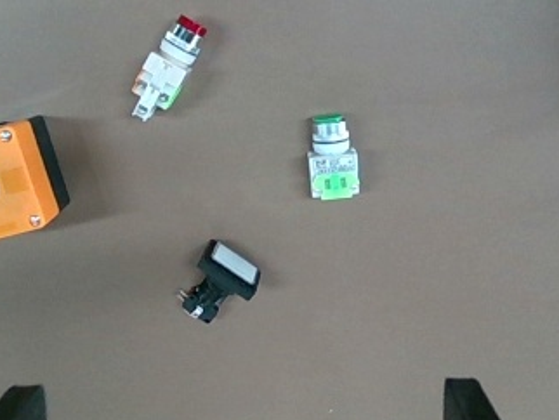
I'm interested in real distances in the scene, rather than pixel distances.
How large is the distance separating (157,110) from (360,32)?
17.1cm

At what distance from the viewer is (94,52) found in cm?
51.8

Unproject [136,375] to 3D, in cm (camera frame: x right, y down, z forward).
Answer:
(-12.2, 14.0, 59.4)

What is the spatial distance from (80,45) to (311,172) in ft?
0.67

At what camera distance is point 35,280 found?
56.9 cm

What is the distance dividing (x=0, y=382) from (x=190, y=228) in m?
0.21

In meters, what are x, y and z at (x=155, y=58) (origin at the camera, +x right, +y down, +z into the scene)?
(-0.091, -0.112, 0.487)

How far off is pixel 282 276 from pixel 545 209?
226mm

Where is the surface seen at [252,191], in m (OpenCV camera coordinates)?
(-0.022, -0.016, 0.550)

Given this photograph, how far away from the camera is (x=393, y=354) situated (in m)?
0.59

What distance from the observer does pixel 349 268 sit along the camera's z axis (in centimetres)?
56.7

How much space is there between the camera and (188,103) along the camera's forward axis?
0.53m

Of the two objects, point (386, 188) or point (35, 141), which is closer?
point (35, 141)

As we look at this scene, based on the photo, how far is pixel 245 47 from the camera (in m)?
0.52

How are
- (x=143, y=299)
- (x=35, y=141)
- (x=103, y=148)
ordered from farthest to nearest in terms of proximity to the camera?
(x=143, y=299) → (x=103, y=148) → (x=35, y=141)

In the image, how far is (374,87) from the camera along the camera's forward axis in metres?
0.53

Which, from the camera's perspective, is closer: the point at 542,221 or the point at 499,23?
the point at 499,23

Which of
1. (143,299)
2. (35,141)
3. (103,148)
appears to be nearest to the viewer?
(35,141)

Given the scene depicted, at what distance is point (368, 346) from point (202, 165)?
0.21 meters

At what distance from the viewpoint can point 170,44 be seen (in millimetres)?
488

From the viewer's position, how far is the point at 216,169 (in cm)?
54.4

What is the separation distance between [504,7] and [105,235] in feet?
1.21

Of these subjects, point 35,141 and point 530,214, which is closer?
point 35,141
